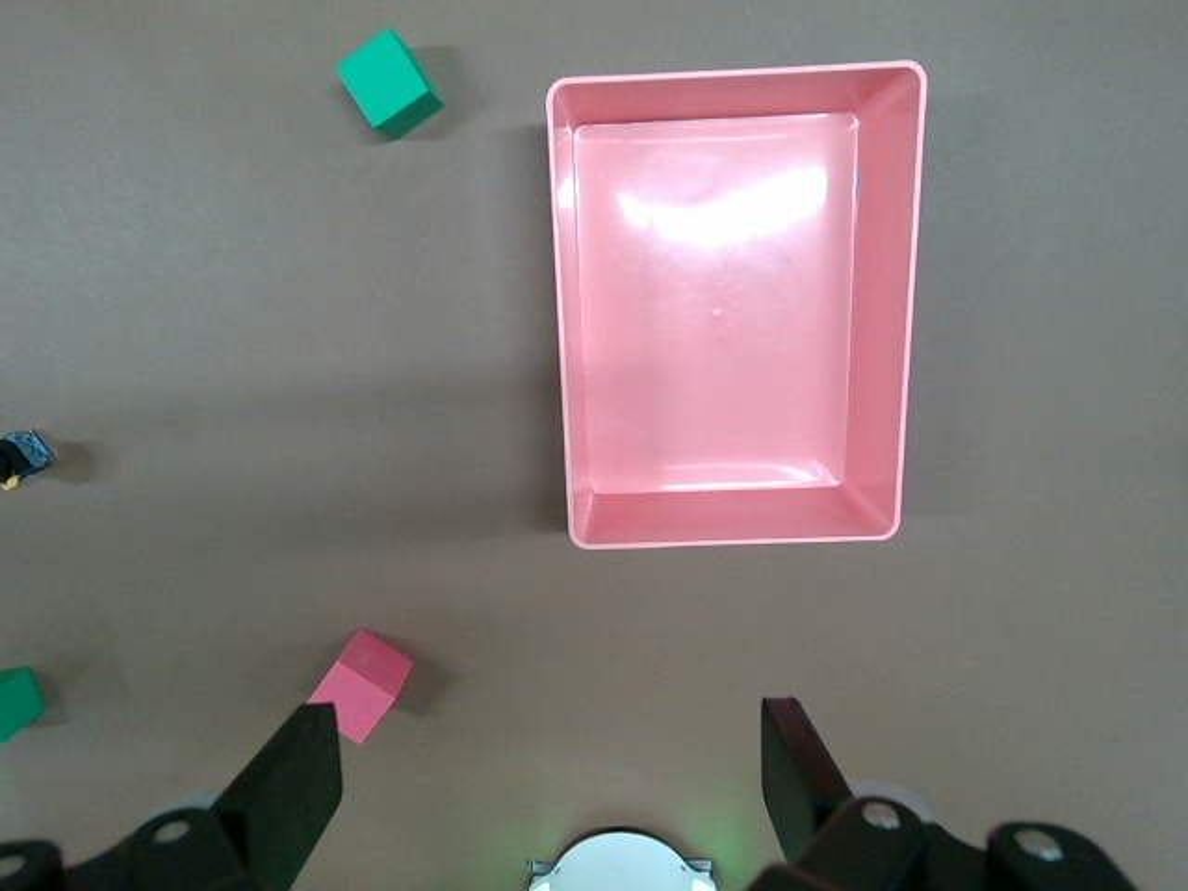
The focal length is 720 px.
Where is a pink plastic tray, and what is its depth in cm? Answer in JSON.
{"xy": [736, 208], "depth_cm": 55.8}
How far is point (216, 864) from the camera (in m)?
0.095
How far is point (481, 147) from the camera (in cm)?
55.5
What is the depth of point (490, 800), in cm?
70.9
